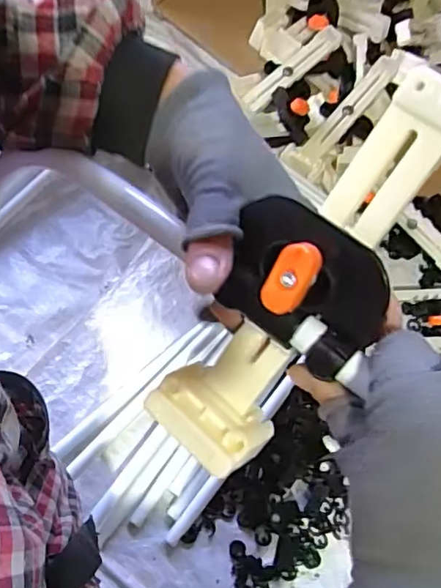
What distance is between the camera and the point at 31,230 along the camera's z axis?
0.711 metres

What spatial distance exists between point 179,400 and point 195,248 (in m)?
0.089

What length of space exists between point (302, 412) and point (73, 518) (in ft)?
1.124

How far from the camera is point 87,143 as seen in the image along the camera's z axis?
0.999 feet

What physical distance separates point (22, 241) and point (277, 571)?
1.671ft

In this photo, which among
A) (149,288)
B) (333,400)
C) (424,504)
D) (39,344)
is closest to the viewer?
(424,504)

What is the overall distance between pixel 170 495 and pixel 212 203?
440 millimetres

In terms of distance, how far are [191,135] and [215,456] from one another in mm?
157

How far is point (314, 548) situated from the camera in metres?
0.626

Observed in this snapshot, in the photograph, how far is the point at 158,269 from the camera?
73.5 cm

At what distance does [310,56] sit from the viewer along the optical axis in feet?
2.947

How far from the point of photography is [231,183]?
260mm

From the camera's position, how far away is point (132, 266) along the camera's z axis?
72.7 cm

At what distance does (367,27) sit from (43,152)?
2.565 feet

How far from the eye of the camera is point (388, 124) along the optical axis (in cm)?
25.3

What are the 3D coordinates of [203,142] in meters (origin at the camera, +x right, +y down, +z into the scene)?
(-0.009, -0.069, 0.269)

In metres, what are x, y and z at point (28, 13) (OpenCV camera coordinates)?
(-0.092, -0.131, 0.273)

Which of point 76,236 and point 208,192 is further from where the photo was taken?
point 76,236

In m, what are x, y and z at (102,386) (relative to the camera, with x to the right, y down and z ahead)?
(-0.143, 0.112, 0.642)

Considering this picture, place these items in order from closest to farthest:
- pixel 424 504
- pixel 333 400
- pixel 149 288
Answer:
pixel 424 504, pixel 333 400, pixel 149 288

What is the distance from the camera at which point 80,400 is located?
0.621m

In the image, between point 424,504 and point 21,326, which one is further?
point 21,326

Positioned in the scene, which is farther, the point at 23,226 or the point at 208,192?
the point at 23,226
